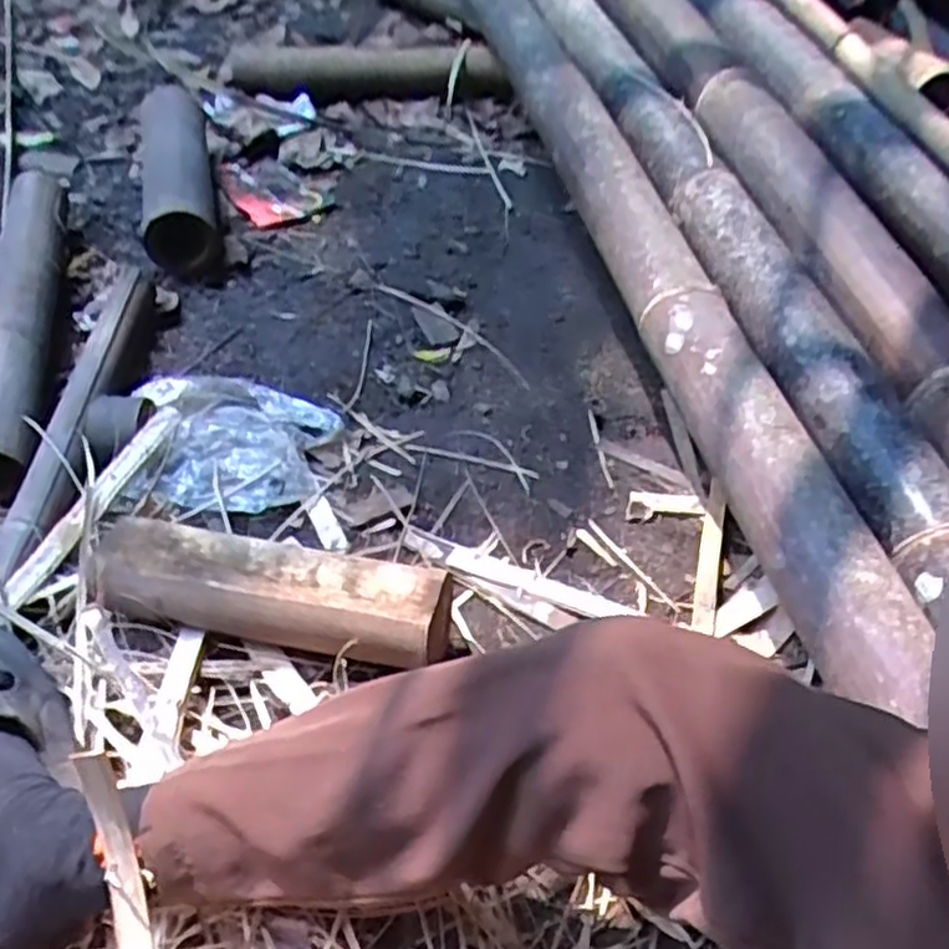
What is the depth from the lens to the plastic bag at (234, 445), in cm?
86.8
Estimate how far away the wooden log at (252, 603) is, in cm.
68.9
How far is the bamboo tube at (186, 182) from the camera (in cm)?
107.5
